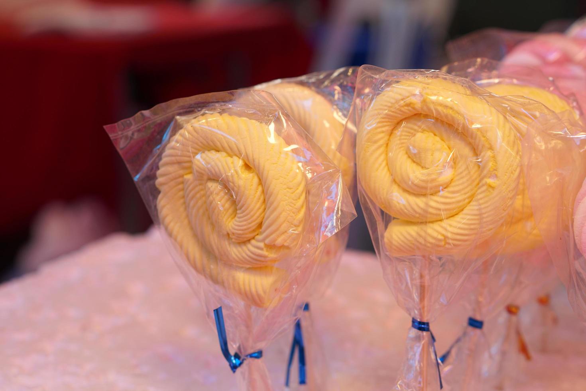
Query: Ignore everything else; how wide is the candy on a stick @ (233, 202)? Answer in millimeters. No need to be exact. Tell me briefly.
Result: It measures about 66mm.
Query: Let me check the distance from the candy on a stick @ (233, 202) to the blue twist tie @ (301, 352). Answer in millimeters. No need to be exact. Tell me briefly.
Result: About 102mm, straight-line.
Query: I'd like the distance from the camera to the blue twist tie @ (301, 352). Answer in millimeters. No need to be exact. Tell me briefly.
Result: 448mm or so.
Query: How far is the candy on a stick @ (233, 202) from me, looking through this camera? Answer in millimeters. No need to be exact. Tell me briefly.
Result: Approximately 387mm.
